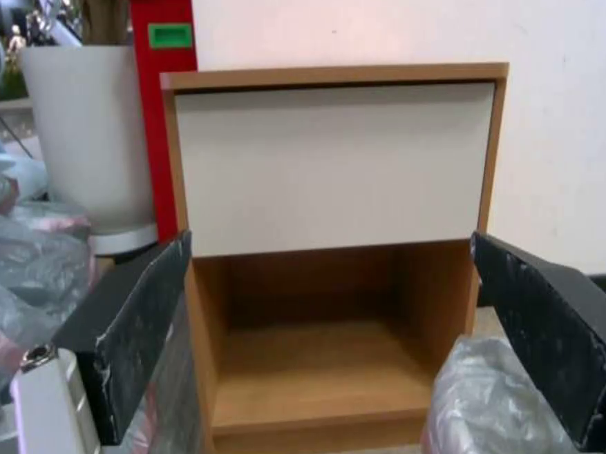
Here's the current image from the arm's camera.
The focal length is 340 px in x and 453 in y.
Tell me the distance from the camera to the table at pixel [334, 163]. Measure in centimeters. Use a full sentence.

The distance between the lens and the table at pixel [334, 163] is 39.3 centimeters.

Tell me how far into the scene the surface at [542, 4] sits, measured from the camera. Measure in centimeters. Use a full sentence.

The surface at [542, 4] sits 68.9 centimeters from the camera.

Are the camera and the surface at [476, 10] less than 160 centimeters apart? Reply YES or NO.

YES

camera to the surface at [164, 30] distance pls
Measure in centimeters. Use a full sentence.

Seen from the camera, the surface at [164, 30] lies at a depth of 76.2 centimeters.

